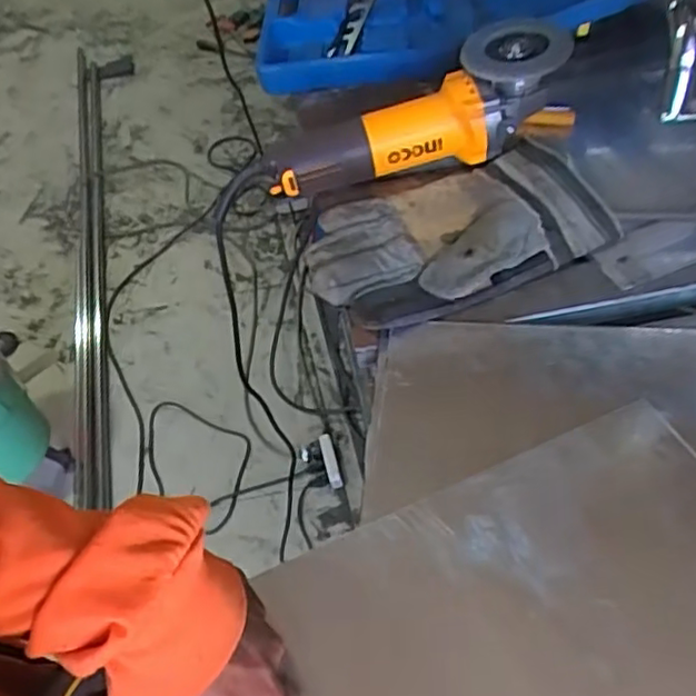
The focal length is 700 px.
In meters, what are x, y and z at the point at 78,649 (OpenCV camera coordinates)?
(-0.110, 0.123, 0.287)

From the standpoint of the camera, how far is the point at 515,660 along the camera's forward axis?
37.7 centimetres

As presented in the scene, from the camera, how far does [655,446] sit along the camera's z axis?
463 mm

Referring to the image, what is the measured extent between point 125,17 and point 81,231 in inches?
42.56

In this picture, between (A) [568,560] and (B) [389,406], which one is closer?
(A) [568,560]

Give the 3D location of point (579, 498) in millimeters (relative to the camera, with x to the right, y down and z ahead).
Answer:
(146, 95, 443)

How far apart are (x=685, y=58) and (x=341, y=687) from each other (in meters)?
0.521

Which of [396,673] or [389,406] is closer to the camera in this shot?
[396,673]

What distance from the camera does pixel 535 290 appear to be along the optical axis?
1.855 ft

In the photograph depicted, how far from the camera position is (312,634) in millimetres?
396

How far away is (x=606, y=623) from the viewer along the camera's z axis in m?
0.388

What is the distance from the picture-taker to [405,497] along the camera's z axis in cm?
44.8

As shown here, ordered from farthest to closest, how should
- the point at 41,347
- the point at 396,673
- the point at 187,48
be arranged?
1. the point at 187,48
2. the point at 41,347
3. the point at 396,673

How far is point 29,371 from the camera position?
1737 mm

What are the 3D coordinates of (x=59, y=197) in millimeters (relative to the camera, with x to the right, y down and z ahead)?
(-868, -453, 2111)

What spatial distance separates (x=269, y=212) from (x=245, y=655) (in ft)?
5.834

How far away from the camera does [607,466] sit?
1.499 feet

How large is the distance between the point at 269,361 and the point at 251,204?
0.556 meters

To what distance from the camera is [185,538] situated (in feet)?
1.009

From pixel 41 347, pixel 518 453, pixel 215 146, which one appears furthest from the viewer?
pixel 215 146

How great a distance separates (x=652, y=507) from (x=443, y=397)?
153mm

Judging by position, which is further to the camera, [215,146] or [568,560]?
[215,146]

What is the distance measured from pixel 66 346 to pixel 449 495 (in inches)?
59.26
